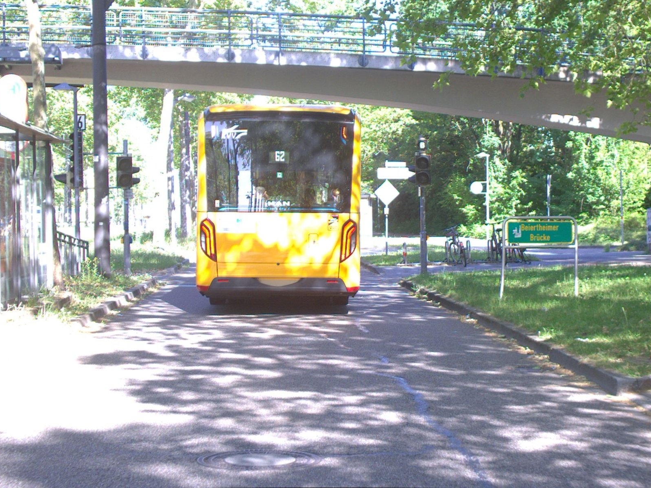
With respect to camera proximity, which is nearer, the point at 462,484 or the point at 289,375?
the point at 462,484

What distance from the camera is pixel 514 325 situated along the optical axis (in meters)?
18.0

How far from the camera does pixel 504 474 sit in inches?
326

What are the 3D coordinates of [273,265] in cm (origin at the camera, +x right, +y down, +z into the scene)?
(-78, 32, 2081)

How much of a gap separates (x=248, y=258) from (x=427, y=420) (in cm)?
1050

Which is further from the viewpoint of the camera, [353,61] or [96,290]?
[353,61]

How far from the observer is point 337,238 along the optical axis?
20.8m

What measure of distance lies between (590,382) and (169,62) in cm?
2426

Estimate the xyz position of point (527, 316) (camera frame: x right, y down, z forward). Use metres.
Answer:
(2.63, 0.94, 18.19)

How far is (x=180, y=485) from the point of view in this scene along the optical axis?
785 cm

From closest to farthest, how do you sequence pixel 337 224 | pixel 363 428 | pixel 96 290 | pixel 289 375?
pixel 363 428, pixel 289 375, pixel 337 224, pixel 96 290

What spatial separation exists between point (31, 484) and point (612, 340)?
27.2ft

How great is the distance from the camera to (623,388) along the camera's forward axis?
12.1 meters

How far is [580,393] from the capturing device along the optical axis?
12.1 meters

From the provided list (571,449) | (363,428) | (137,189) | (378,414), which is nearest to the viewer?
(571,449)

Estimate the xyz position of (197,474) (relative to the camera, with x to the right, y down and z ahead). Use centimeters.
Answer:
(-76, 135, 823)

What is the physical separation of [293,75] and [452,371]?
904 inches

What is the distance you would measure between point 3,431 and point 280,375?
3.97m

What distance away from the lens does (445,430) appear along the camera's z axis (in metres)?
10.1

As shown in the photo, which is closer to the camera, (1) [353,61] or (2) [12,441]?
(2) [12,441]

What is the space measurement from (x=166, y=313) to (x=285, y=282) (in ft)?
6.48

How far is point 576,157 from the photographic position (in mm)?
75845

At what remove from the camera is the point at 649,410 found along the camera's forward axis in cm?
1107
